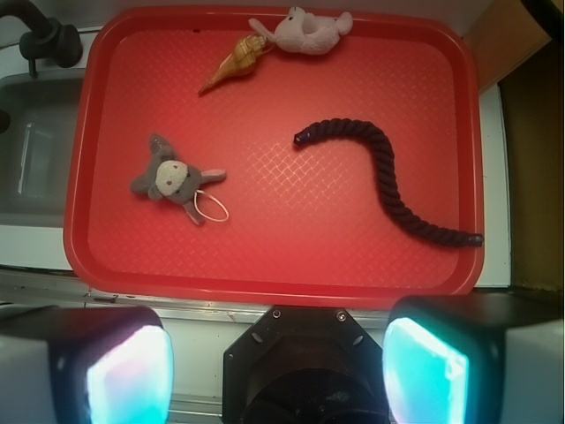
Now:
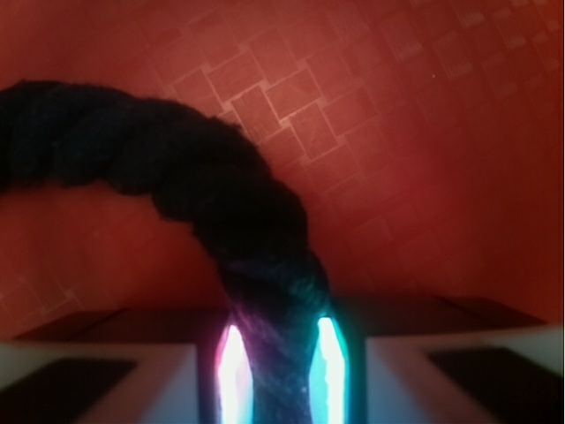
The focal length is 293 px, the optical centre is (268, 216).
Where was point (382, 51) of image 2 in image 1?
[388, 106]
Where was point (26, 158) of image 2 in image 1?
[335, 134]
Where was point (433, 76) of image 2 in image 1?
[399, 108]
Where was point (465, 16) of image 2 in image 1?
[402, 95]
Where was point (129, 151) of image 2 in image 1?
[354, 129]
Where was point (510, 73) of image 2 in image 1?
[414, 103]
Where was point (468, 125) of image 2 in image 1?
[409, 115]
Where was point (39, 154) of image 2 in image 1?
[337, 133]
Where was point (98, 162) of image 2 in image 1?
[349, 132]
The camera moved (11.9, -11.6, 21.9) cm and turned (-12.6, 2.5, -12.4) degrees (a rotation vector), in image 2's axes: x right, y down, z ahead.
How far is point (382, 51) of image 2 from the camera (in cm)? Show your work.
Same point in image 1: (388, 106)
Lens distortion: too large to triangulate
Depth ≈ 5.5 cm
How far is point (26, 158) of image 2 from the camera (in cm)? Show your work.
Same point in image 1: (335, 134)
Lens distortion: too large to triangulate
Depth ≈ 4.8 cm
